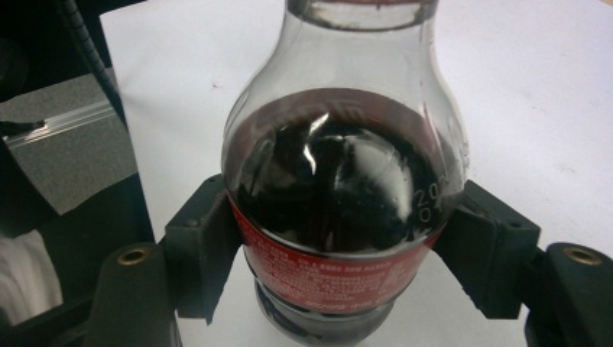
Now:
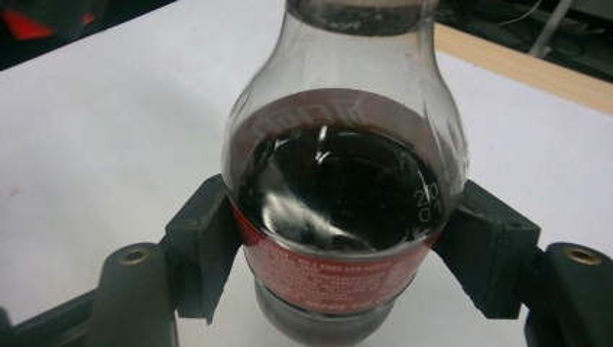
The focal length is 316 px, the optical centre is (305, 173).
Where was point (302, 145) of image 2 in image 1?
moved
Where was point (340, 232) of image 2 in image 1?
moved
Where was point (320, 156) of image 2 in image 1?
moved
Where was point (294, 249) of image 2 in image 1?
moved
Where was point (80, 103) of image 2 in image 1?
[276, 13]
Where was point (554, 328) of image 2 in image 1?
on the gripper
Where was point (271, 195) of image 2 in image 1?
moved
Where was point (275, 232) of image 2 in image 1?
moved
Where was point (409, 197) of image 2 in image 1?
moved
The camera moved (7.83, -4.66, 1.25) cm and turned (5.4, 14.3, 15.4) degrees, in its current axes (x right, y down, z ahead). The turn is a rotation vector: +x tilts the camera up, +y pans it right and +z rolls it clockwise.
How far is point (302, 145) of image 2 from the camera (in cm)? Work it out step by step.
In image 1: it moved, so can't triangulate
Depth by eye: about 6.4 cm
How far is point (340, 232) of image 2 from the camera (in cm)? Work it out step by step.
In image 1: it moved, so can't triangulate
Depth by eye: about 6.6 cm
